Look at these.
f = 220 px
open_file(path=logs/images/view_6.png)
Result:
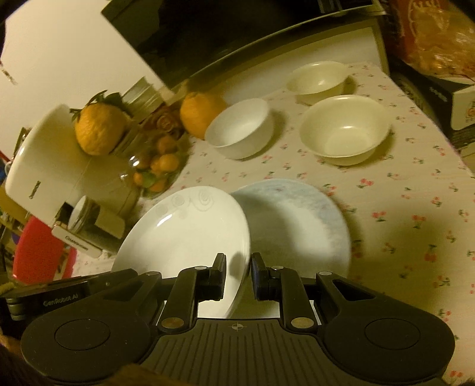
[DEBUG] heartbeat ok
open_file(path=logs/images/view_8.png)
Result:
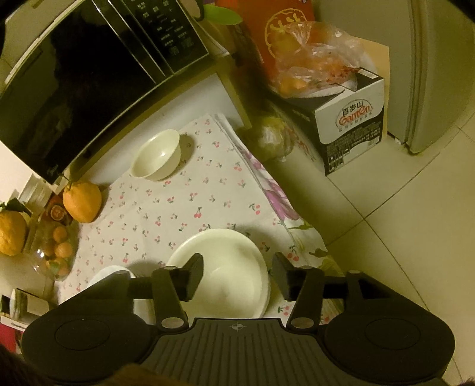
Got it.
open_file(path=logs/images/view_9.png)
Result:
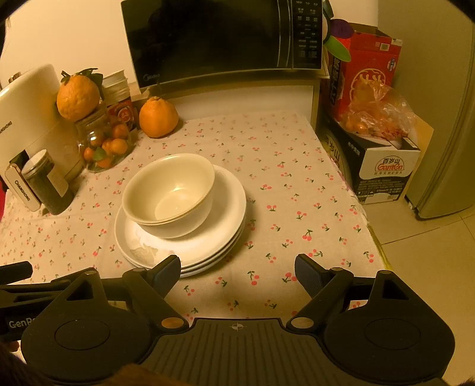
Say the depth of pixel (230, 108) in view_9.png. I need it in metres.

It's 0.544 m away.

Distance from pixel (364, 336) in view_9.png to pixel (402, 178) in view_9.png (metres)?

Straight line: 0.779 m.

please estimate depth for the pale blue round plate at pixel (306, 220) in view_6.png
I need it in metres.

Depth: 0.216 m.

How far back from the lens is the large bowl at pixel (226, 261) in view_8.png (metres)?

0.205 m.

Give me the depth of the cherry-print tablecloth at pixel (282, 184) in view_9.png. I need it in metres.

Looks like 0.346 m.

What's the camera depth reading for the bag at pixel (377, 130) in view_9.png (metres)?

Roughly 0.539 m from the viewpoint.

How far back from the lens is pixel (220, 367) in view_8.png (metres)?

It's roughly 0.040 m from the lens.

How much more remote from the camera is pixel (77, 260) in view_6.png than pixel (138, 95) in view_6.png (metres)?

0.248 m.

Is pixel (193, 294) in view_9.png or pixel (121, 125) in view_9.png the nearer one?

Looks like pixel (193, 294) in view_9.png.

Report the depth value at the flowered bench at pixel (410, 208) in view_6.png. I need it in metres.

It's roughly 0.170 m from the lens.

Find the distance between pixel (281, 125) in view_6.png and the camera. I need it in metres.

About 0.337 m from the camera.

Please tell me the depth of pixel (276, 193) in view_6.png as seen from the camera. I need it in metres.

Looks like 0.240 m.

